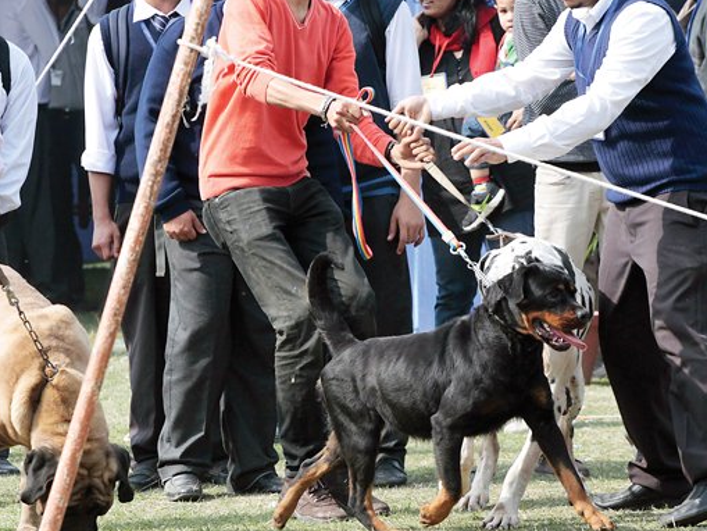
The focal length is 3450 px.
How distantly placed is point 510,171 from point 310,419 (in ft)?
12.8

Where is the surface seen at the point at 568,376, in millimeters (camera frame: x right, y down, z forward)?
(782, 401, 12560)

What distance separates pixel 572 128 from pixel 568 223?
2813 millimetres

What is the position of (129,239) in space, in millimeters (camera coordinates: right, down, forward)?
(-585, -67, 9021)

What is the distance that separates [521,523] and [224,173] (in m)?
1.68

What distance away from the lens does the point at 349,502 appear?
1183 centimetres

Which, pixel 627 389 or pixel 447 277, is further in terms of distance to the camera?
pixel 447 277

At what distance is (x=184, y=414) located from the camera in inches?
539

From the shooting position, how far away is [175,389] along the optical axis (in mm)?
13704

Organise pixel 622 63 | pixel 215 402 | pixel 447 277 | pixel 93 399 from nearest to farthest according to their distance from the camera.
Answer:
pixel 93 399, pixel 622 63, pixel 215 402, pixel 447 277

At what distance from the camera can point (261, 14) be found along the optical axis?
1194cm

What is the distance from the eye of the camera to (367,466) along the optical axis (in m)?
11.7

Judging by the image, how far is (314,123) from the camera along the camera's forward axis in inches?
515

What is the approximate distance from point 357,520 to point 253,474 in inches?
66.6

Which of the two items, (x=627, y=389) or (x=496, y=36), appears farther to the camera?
(x=496, y=36)

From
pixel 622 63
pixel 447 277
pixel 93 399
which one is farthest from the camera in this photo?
pixel 447 277

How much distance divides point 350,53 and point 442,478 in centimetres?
200

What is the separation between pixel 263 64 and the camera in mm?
11655

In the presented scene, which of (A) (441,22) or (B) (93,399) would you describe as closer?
(B) (93,399)

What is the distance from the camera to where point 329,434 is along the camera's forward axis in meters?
12.3

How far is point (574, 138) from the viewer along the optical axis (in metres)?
11.3

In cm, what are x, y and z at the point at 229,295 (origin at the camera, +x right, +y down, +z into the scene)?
(-49, 12, 1380)

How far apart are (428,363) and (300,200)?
3.75 feet
